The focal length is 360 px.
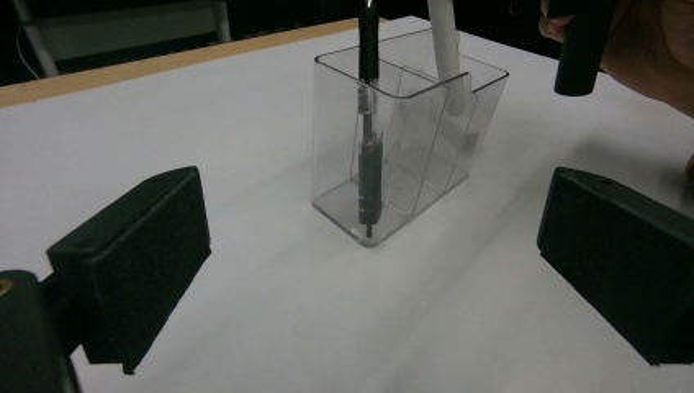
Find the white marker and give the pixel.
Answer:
[449, 49]

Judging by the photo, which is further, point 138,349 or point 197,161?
point 197,161

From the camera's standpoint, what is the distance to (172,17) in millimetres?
1597

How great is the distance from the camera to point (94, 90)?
1.155 ft

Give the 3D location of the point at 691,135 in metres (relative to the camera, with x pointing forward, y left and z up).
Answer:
(0.375, -0.368, 0.065)

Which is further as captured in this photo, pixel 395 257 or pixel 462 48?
pixel 462 48

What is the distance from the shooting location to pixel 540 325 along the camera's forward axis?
190 millimetres

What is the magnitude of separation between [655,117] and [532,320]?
1.215ft

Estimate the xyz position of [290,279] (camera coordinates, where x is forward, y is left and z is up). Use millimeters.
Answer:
(200, 31, -47)

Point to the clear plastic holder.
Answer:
(410, 154)

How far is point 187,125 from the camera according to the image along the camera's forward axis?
317 mm

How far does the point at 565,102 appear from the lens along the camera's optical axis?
42.2 cm

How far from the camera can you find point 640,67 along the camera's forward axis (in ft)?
0.84

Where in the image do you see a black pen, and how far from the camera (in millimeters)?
(367, 140), 180 millimeters

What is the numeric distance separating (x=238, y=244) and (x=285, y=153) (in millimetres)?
103

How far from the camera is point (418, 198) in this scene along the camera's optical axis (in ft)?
0.77

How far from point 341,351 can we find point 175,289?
0.12 metres

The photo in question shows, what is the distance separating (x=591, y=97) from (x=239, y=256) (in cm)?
46.3

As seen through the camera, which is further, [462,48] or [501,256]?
[462,48]

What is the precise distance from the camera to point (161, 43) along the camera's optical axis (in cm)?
165.8
